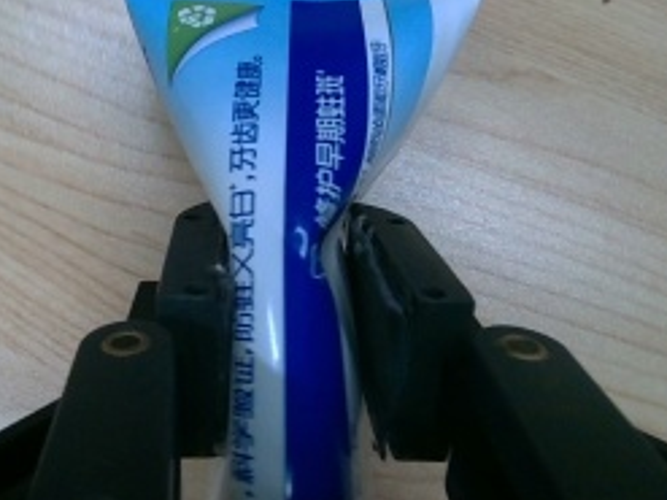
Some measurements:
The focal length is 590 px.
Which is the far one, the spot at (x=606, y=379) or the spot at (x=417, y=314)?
The spot at (x=606, y=379)

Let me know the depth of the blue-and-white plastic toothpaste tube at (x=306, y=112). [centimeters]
8.0 centimetres

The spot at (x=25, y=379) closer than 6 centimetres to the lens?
No

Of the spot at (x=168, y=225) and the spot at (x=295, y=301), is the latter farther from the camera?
No

